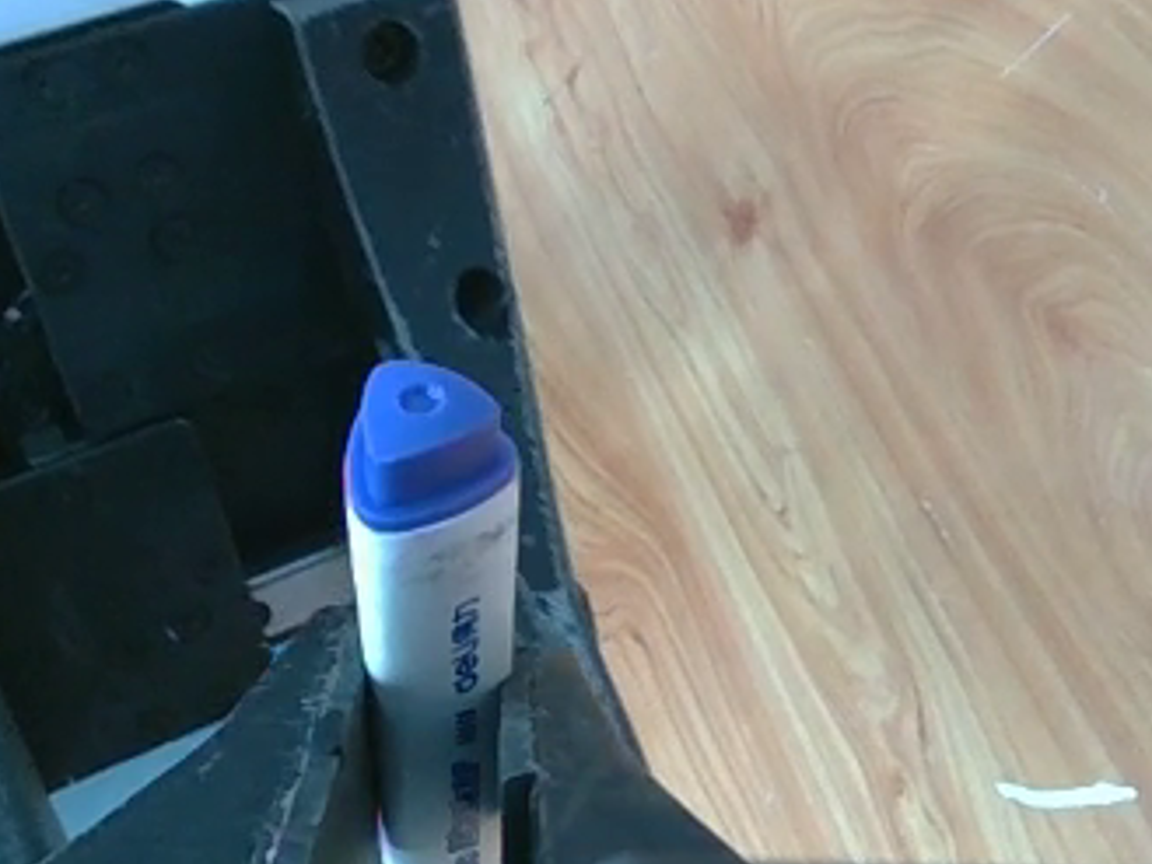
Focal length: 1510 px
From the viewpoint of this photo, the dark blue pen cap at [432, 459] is 11 centimeters away.
